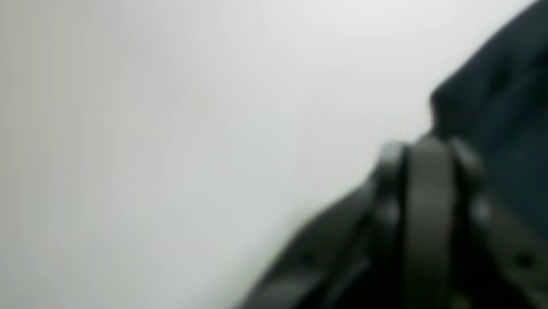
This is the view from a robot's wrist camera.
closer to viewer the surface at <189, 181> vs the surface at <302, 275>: The surface at <302, 275>
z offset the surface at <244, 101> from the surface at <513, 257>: 6 cm
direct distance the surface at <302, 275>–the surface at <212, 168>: 6 cm
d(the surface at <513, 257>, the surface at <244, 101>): 8 cm
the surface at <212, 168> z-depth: 14 cm
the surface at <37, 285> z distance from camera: 14 cm
